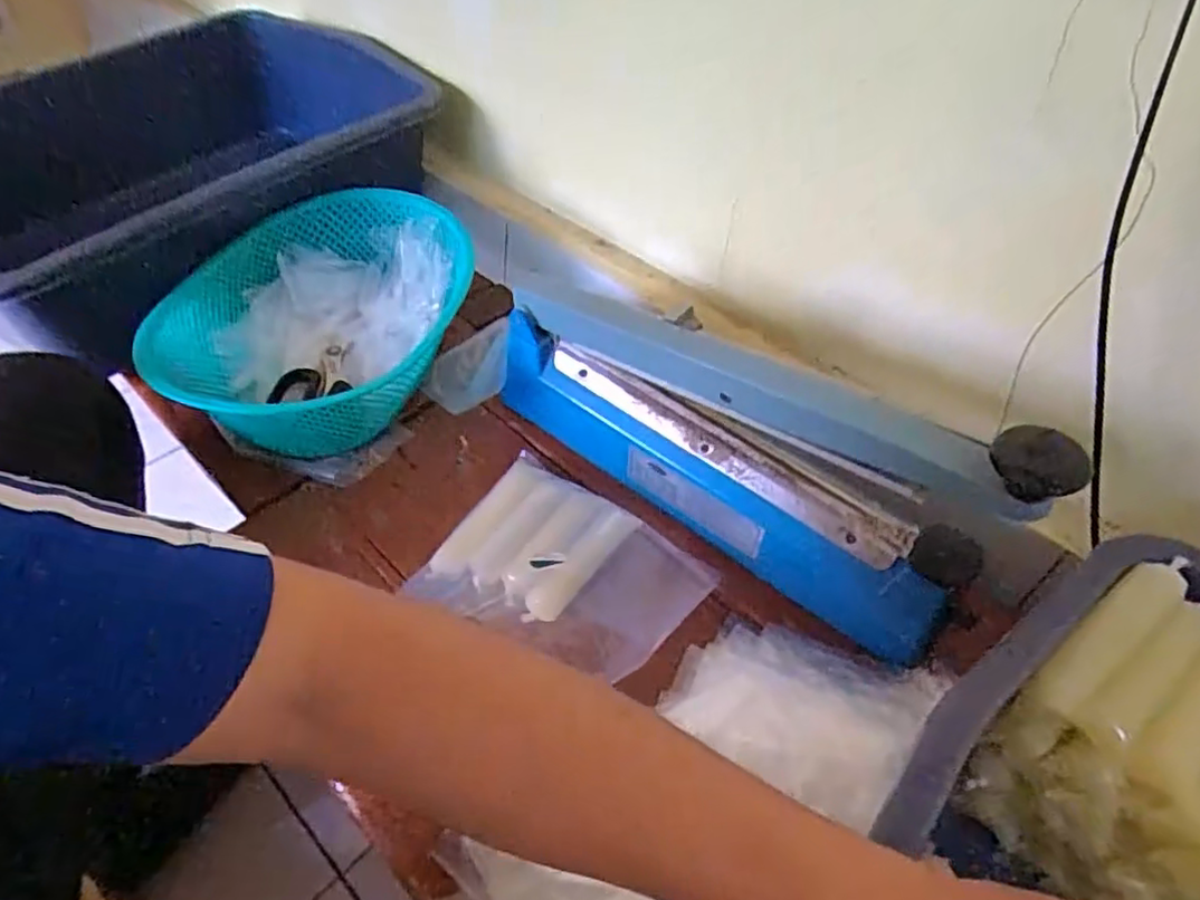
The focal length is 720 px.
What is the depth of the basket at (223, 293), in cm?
64.1
